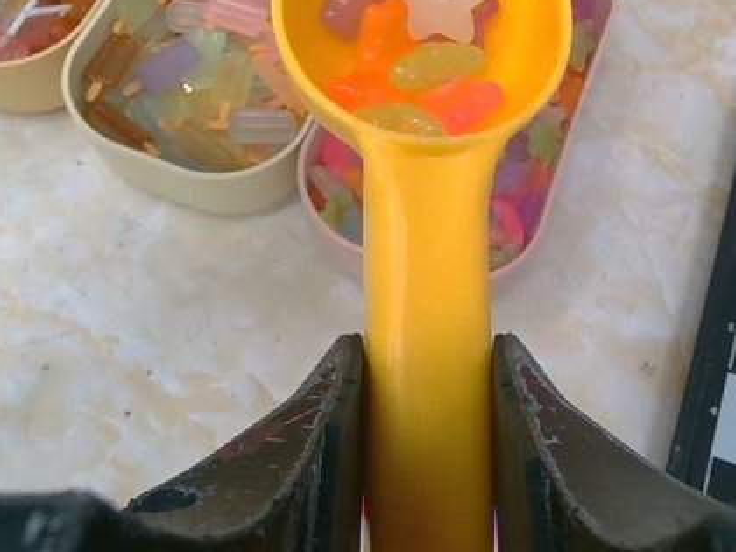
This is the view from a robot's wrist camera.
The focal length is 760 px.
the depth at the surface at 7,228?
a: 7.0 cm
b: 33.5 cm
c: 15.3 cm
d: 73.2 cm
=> b
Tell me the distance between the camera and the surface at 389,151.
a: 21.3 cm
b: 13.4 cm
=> b
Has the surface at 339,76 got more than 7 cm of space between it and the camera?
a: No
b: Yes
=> b
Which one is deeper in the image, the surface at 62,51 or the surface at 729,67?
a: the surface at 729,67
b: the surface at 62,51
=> a
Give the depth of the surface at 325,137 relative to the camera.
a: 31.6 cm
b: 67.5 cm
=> a
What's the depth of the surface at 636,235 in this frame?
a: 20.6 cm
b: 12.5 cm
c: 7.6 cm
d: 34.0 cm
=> d
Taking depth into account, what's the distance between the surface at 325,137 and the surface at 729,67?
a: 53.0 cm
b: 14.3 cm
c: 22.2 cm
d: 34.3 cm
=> c
